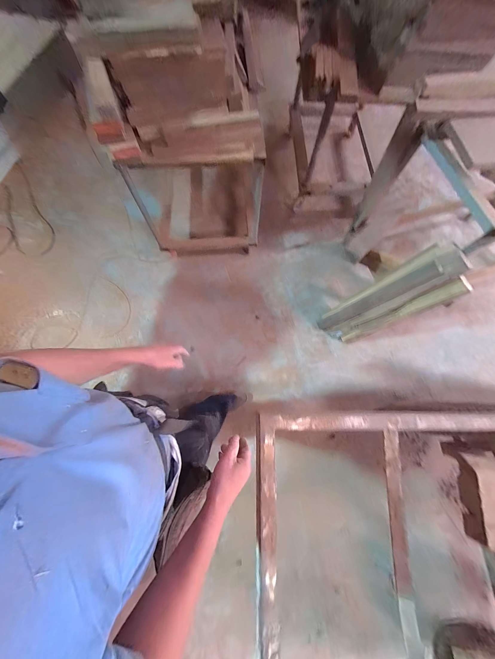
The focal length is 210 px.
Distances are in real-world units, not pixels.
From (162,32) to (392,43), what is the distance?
0.976 meters

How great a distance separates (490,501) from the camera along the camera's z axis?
490 millimetres

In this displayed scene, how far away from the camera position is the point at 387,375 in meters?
1.309

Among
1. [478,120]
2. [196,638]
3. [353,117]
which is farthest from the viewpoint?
[353,117]

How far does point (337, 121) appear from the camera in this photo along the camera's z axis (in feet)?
6.448

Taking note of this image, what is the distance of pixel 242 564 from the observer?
1045 millimetres

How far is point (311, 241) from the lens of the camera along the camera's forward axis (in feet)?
5.195

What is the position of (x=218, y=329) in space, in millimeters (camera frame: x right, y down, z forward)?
(-195, 1, 1417)

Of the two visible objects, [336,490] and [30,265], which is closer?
[336,490]

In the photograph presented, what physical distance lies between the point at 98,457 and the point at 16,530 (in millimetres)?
104

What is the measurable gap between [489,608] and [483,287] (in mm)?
1769

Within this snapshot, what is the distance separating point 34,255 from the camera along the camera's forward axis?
4.993ft

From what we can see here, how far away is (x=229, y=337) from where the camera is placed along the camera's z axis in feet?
4.599

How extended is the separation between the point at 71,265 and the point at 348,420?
197.3 cm

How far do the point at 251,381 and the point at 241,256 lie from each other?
0.868 metres

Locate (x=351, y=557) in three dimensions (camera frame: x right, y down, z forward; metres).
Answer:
(0.508, 1.114, 1.048)

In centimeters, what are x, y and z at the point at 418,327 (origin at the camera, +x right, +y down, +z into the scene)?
(112.7, -1.1, 140.9)

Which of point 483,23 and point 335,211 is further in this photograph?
point 335,211

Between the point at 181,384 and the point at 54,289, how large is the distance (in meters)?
1.150

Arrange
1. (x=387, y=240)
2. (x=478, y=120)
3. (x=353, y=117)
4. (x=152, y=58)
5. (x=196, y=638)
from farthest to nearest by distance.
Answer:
(x=353, y=117)
(x=387, y=240)
(x=196, y=638)
(x=478, y=120)
(x=152, y=58)

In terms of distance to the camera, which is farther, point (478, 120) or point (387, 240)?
point (387, 240)

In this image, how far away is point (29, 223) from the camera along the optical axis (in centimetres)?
155.1

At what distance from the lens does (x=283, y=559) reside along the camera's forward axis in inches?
42.71
